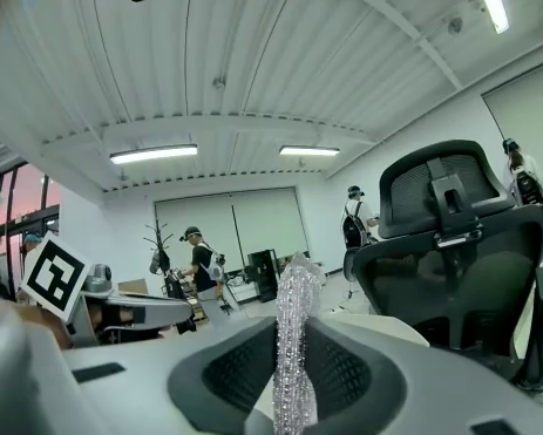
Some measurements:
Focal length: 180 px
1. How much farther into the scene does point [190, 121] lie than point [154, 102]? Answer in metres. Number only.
0.39
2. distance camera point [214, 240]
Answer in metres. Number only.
3.90
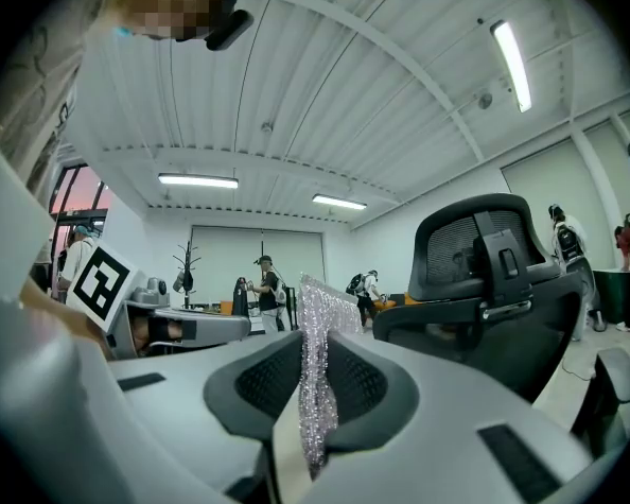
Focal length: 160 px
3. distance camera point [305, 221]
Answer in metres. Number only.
4.46
